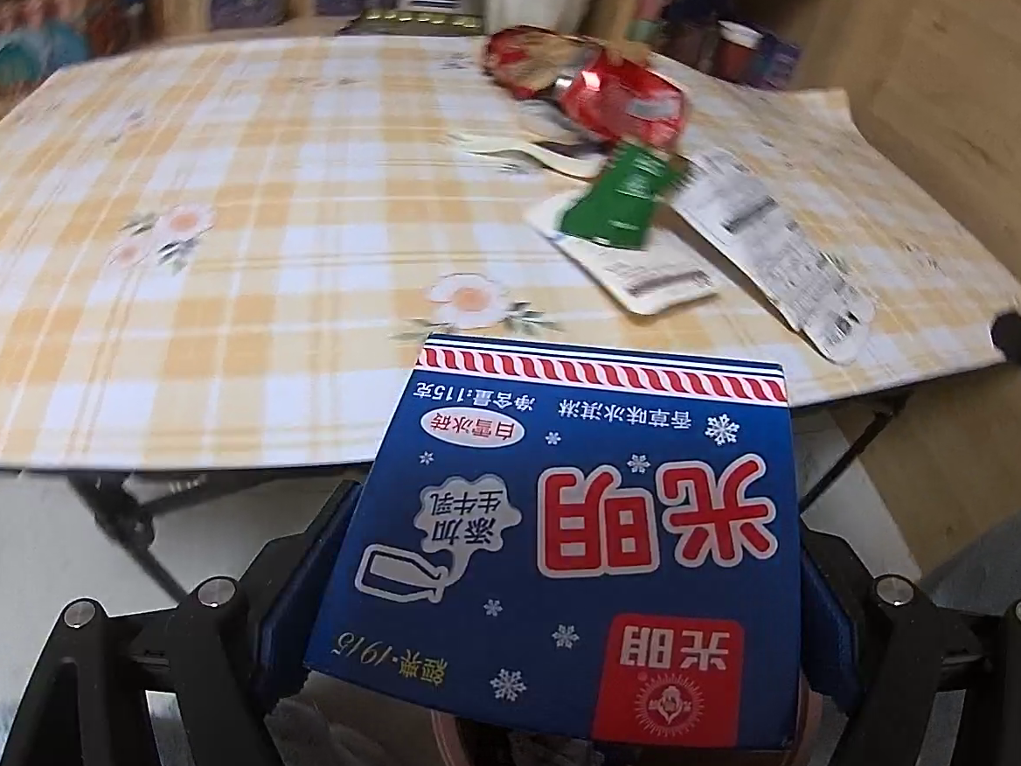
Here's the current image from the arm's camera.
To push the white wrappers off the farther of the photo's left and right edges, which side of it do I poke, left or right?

right

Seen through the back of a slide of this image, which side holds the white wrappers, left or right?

left

